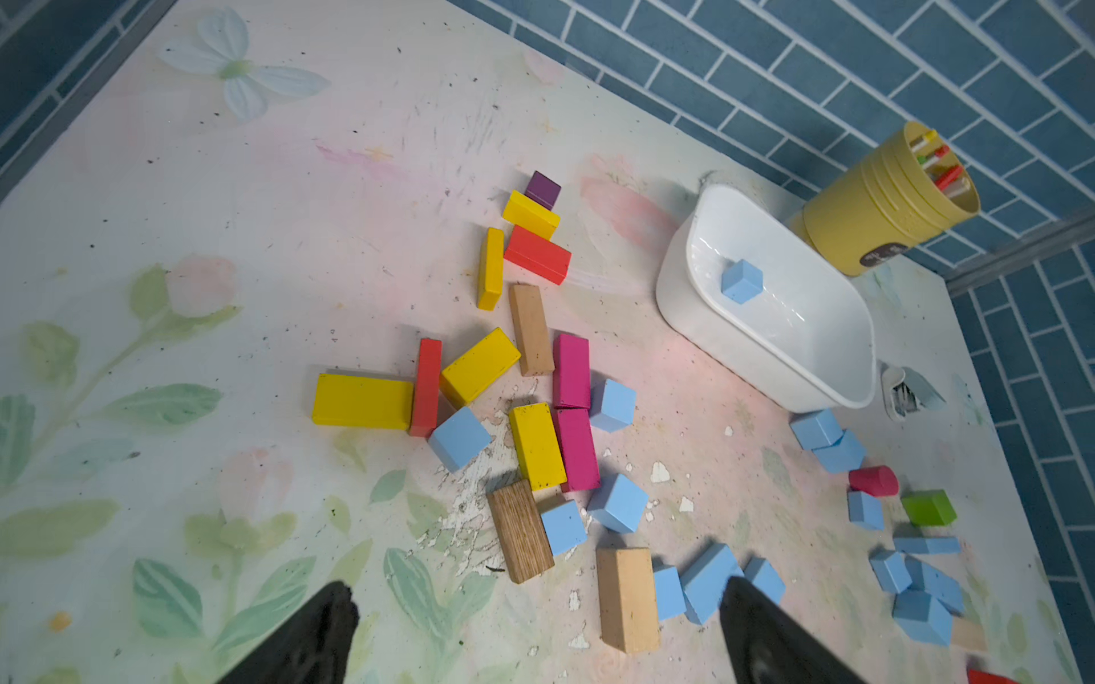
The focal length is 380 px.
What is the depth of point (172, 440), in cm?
22.2
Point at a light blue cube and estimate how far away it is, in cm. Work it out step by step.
Position in the image: (613, 397)
Edge pixels: (609, 431), (616, 382)
Size in pixels = √((616 − 609)² + (431 − 382)²) = 49 px
Physical size ≈ 3.9 cm
Distance from the camera = focal length × physical size / size in pixels = 380 × 3.9 / 49 = 30.2 cm
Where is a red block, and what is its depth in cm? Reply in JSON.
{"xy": [428, 381], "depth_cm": 25.8}
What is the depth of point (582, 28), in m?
0.458
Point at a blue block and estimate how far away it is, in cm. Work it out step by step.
Position in the image: (617, 504)
Edge pixels: (605, 526), (634, 484)
Size in pixels = √((634 − 605)² + (526 − 484)²) = 51 px
Physical size ≈ 3.7 cm
Distance from the camera = focal length × physical size / size in pixels = 380 × 3.7 / 51 = 27.6 cm
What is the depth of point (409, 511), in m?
0.254
